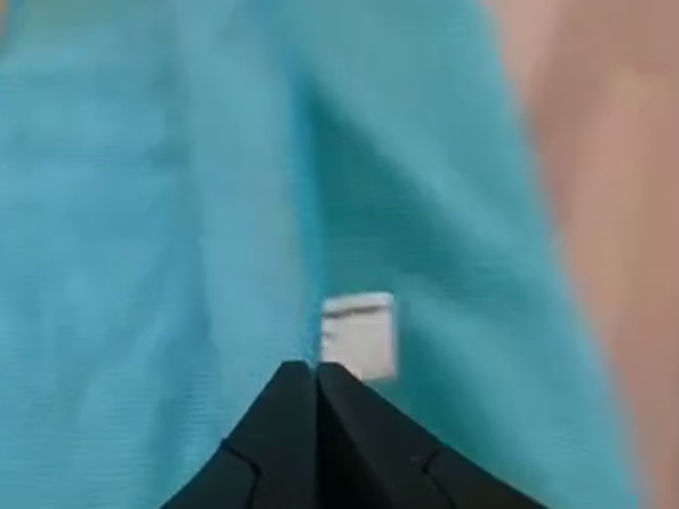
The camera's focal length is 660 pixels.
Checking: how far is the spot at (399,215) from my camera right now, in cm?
21.3 centimeters.
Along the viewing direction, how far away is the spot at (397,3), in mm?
278 millimeters.
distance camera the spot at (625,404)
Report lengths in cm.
20.3 centimeters.
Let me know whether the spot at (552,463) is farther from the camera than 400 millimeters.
Nope.
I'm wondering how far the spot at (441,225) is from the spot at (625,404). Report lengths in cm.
7.6 centimeters.
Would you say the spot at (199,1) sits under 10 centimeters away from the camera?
Nope.
